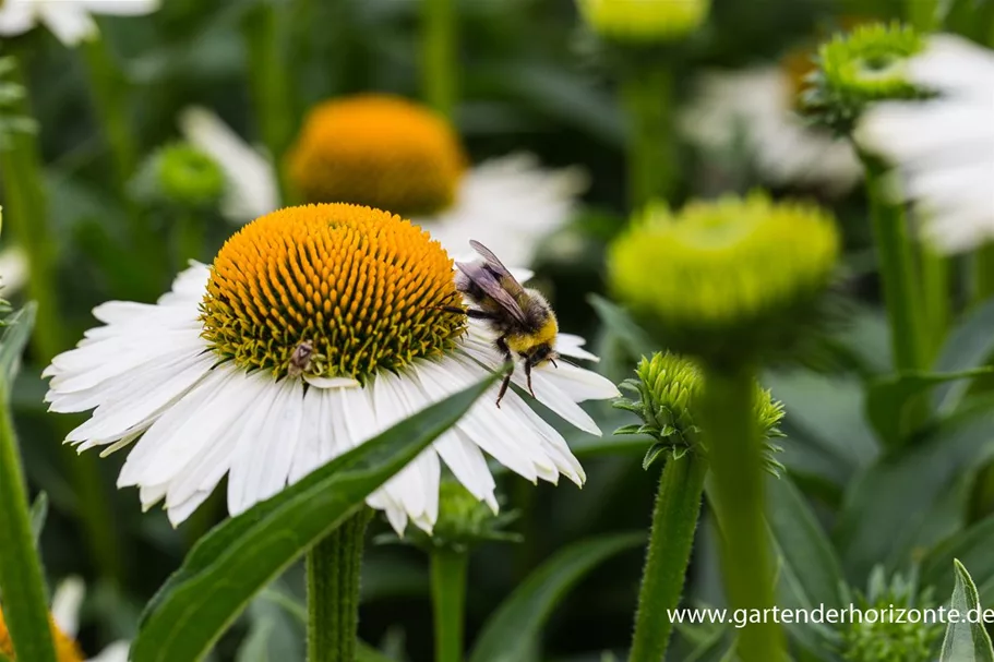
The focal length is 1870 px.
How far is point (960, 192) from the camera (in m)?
0.253
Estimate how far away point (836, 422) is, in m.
0.373
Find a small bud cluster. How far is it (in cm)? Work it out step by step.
Pixel: (680, 411)
Endpoints: (621, 387), (782, 435)
Apparent size = √((782 − 621)² + (435 − 387)²) = 168 px
Physical size ≈ 2.3 cm
Depth = focal length × physical size ÷ apparent size = 1870 × 2.3 ÷ 168 = 25.6 cm
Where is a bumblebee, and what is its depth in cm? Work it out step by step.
Pixel: (509, 314)
Endpoints: (469, 242), (533, 395)
Apparent size = √((533 − 469)² + (395 − 242)²) = 166 px
Physical size ≈ 2.4 cm
Depth = focal length × physical size ÷ apparent size = 1870 × 2.4 ÷ 166 = 27.0 cm
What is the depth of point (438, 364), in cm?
26.5
